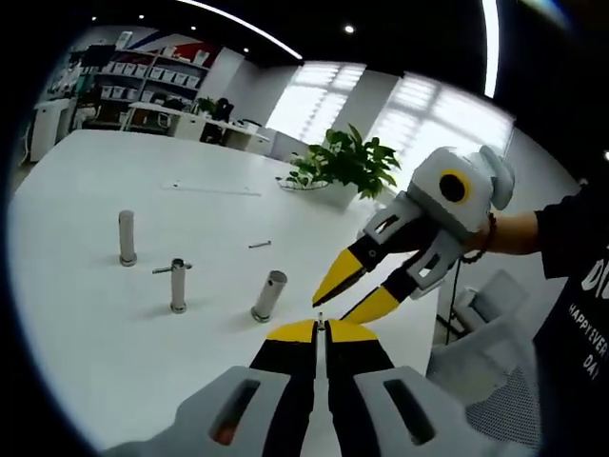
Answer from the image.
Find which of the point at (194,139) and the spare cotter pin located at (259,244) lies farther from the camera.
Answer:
the point at (194,139)
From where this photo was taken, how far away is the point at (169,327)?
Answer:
14 cm
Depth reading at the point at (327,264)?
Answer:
41 cm
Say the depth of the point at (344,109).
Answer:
280 cm
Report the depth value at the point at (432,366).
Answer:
26 cm
